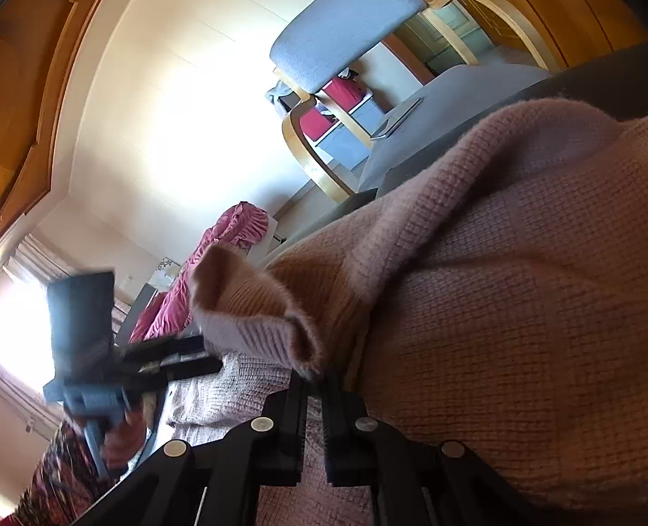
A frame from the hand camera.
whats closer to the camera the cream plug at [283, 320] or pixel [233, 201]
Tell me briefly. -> I don't see any cream plug in this image.
Say the depth of pixel [337, 289]. Tell me briefly. -> 14.2 cm from the camera.
Roughly how far is the sweater at [526, 317] from pixel [148, 166] in the actual scene? Tell me briefly. -> Best guess: 332.9 cm.
